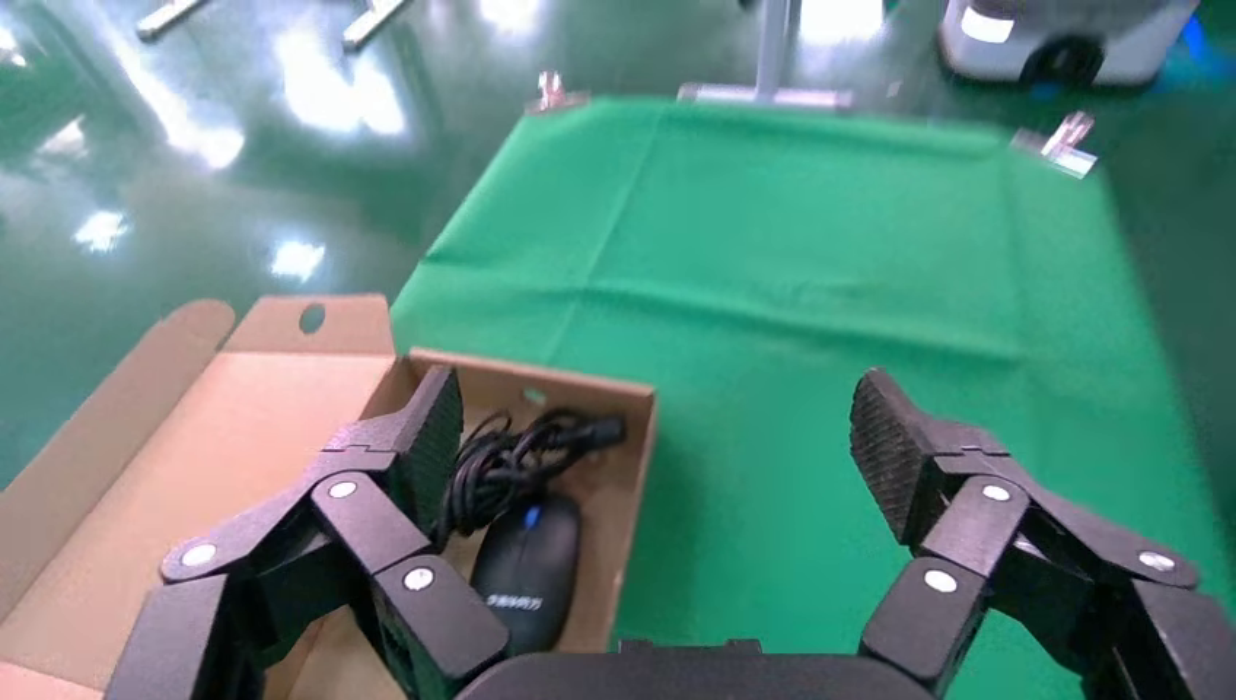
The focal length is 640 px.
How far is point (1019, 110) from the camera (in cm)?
188.6
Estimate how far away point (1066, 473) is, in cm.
40.2
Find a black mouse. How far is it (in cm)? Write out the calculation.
Location: (529, 547)
Edges: (474, 565), (575, 580)
Apparent span = √((575 - 474)² + (580 - 565)²) = 102 px
Actual span ≈ 5.8 cm
Distance = focal length × actual span / apparent span = 640 × 5.8 / 102 = 36.4 cm
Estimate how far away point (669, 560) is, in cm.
38.3
